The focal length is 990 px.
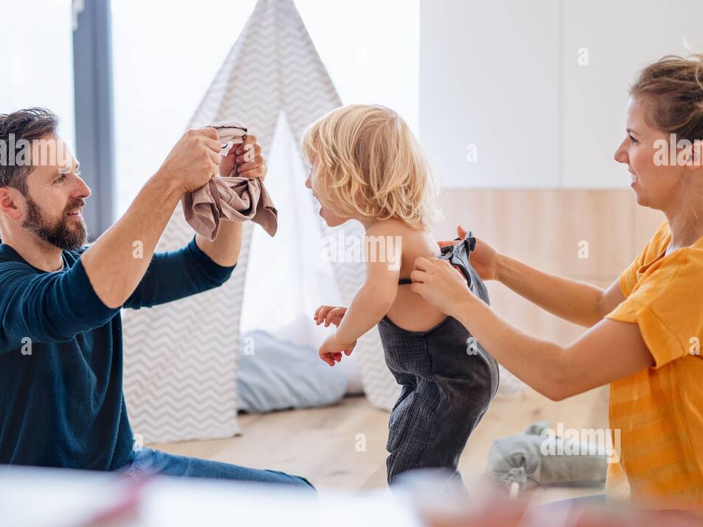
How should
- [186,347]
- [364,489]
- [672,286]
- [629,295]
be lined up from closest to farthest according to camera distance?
1. [672,286]
2. [629,295]
3. [364,489]
4. [186,347]

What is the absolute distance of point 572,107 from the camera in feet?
12.2

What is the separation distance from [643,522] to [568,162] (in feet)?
10.3

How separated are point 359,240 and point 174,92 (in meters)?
1.34

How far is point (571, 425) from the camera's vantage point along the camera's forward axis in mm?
3117

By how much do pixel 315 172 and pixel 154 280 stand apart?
14.1 inches

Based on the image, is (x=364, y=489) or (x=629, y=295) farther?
(x=364, y=489)

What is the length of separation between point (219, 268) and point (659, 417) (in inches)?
30.5

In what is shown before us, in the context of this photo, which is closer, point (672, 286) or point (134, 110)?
point (672, 286)

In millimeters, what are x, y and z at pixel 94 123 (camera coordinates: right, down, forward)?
(-1143, -622, 4433)

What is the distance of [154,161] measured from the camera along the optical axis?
173 inches

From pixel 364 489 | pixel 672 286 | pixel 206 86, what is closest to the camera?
pixel 672 286

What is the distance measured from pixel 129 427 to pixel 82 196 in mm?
384

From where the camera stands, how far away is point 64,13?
4.46 m

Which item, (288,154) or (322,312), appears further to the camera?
(288,154)

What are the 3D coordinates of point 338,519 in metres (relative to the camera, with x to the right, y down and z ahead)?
(-0.01, 0.18, 0.70)

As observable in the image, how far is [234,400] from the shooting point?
321 centimetres

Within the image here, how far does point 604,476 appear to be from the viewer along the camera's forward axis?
2.58 metres

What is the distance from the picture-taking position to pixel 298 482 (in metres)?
1.55

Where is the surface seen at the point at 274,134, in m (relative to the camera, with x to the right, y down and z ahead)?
(-0.27, -0.45, 3.51)

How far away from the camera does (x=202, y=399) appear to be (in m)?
3.19

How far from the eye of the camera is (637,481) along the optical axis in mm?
1247

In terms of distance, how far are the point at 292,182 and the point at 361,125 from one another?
219cm
